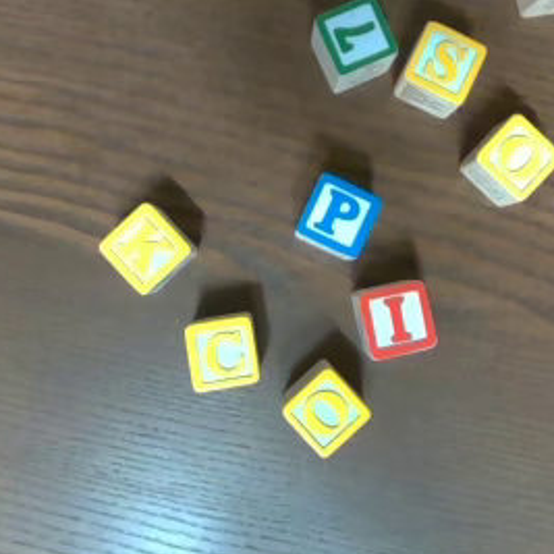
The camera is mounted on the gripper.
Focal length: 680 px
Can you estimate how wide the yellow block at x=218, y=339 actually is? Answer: 30 millimetres.
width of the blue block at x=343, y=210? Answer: 30 millimetres.
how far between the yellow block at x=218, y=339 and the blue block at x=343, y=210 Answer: 79 millimetres.
